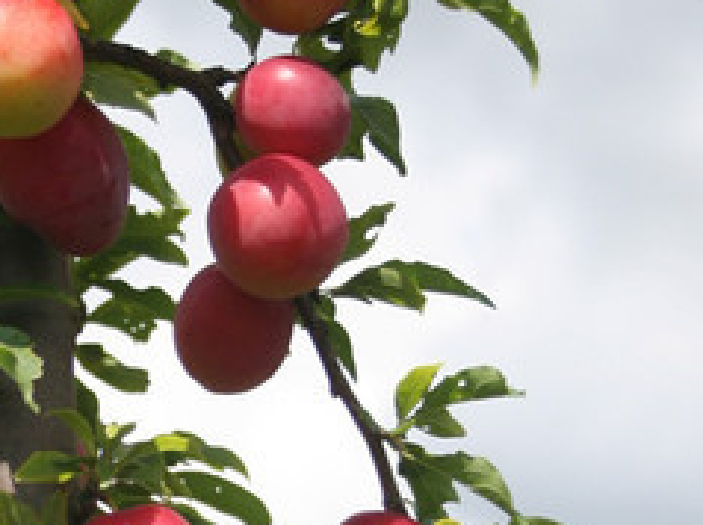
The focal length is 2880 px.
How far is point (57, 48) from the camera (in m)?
0.77
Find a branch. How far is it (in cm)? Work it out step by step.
Location: (352, 402)
Edge pixels: (302, 299), (403, 511)
Apparent size = √((403 − 302)² + (511 − 299)²) = 235 px
True size ≈ 7.1 cm
Depth = focal length × true size ÷ apparent size = 2880 × 7.1 ÷ 235 = 87.0 cm
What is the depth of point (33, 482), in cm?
79.4
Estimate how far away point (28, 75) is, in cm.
75.9
